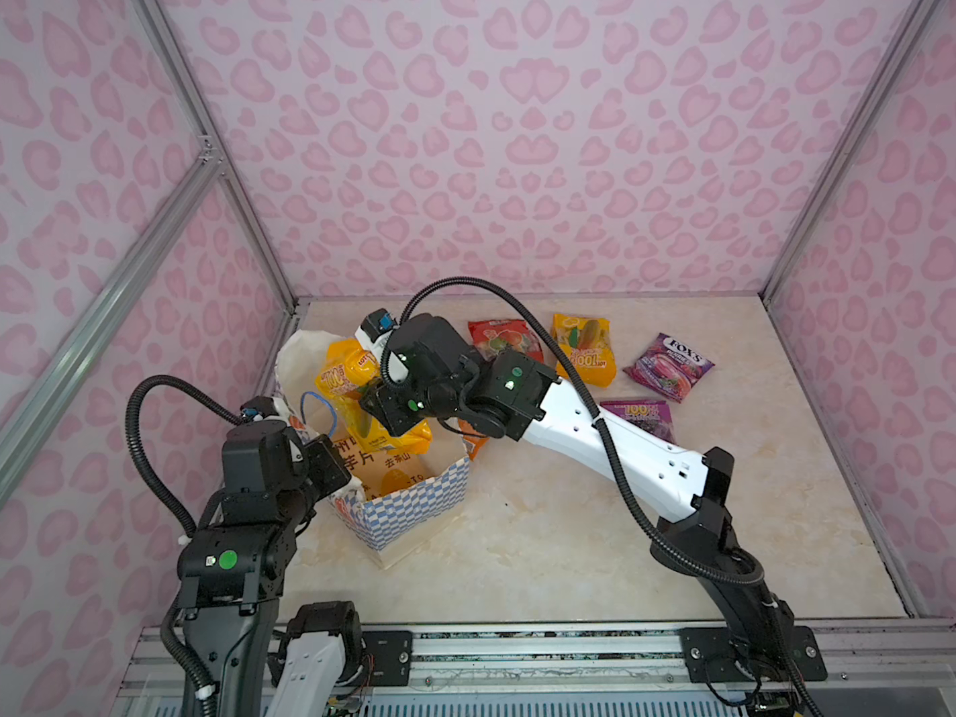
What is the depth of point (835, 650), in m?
0.77
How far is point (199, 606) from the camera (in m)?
0.42
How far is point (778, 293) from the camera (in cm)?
123.5
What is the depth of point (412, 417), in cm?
61.8
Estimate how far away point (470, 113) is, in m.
0.93
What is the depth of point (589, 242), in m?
1.15
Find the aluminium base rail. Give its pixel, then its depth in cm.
(622, 666), 74.5 cm
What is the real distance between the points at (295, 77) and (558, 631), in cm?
101.2
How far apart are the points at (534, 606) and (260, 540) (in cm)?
50.7
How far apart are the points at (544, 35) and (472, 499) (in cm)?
80.5
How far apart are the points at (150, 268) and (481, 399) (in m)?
0.58
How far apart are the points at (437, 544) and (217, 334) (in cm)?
59.0
